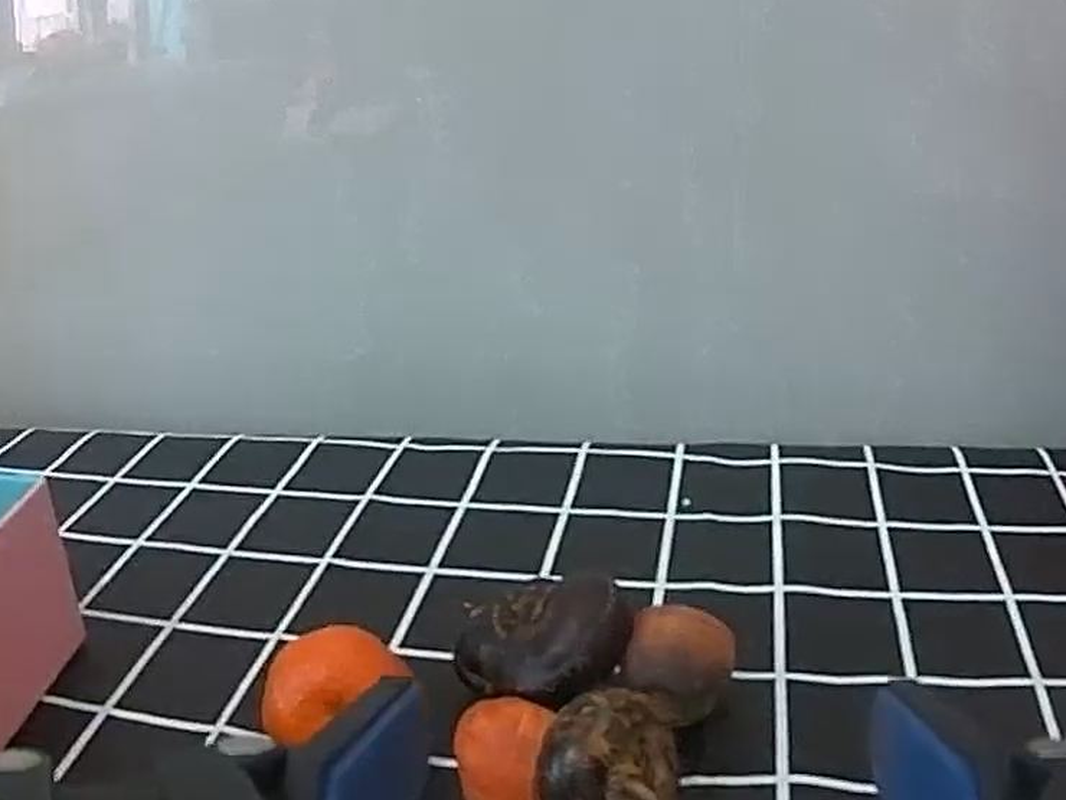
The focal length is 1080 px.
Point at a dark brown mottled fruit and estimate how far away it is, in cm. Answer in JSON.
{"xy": [611, 756], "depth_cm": 22.2}
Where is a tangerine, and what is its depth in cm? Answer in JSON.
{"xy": [323, 670], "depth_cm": 24.9}
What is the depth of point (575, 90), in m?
0.423
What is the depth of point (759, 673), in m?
0.304
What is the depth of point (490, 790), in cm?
23.3
